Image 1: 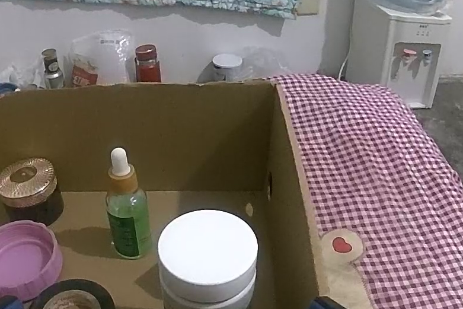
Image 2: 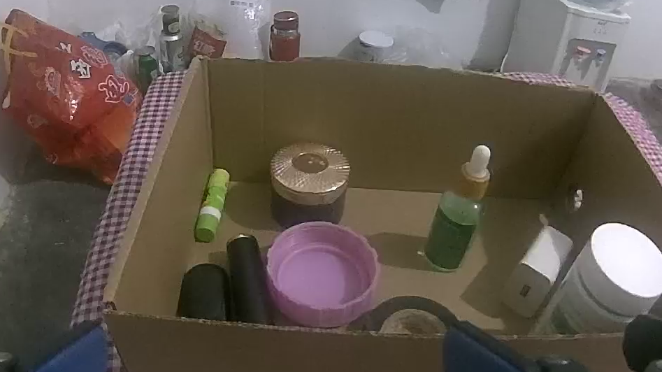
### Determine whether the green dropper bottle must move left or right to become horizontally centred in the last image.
Left

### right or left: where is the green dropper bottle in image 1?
Left

